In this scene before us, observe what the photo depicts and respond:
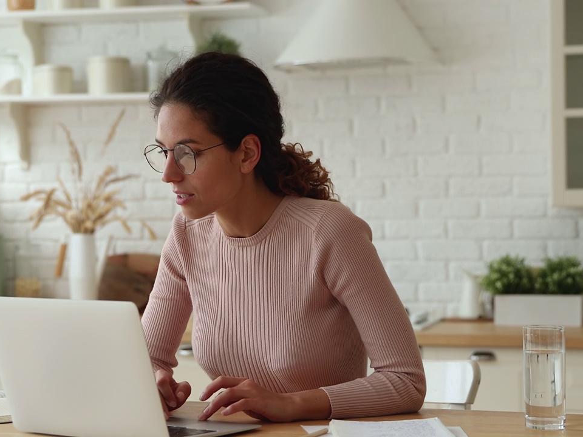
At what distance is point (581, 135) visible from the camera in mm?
3036

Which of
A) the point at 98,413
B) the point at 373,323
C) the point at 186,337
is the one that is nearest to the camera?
the point at 98,413

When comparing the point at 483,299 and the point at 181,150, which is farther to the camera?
the point at 483,299

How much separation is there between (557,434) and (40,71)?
2725mm

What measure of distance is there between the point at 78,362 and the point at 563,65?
2255 millimetres

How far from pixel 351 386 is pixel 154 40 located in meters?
2.40

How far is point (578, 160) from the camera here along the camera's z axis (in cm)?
304

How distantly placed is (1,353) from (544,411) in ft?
2.85

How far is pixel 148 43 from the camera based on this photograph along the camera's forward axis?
142 inches

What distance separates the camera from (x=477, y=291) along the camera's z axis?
3298mm

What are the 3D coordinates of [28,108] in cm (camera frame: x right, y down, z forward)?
(-112, -47, 369)

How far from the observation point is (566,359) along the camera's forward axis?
2818mm

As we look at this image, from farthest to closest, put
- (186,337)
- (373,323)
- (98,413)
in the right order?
(186,337), (373,323), (98,413)

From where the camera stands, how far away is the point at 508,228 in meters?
3.37

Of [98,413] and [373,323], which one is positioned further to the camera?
[373,323]

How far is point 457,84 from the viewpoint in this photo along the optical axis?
11.1 feet

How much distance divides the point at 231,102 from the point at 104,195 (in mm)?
2033

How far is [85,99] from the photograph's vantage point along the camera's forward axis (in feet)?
11.4

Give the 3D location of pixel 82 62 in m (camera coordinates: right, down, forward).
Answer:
(-0.88, -0.66, 3.65)

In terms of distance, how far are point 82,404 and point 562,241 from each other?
242cm

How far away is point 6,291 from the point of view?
368cm

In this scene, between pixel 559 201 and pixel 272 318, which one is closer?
pixel 272 318

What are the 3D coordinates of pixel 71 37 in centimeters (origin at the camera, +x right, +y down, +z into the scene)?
(-93, -76, 367)
